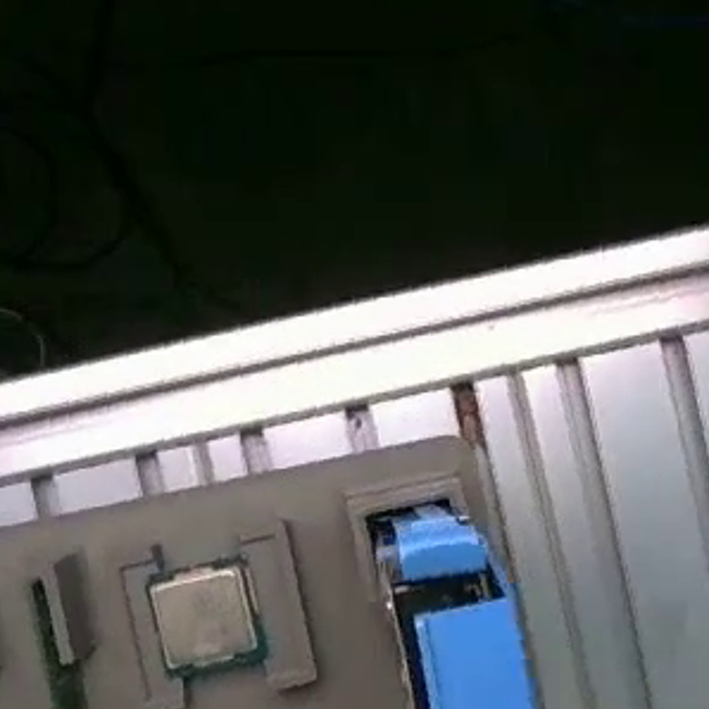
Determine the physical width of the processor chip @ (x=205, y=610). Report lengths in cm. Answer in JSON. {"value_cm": 3.4}
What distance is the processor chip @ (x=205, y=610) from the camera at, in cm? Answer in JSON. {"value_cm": 32.8}
